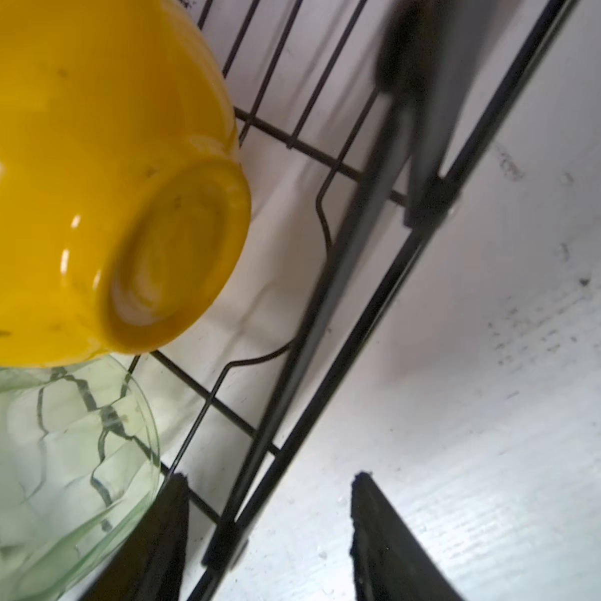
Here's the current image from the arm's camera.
The gap from the gripper tips to the glossy yellow bowl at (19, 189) is around 3.5 in.
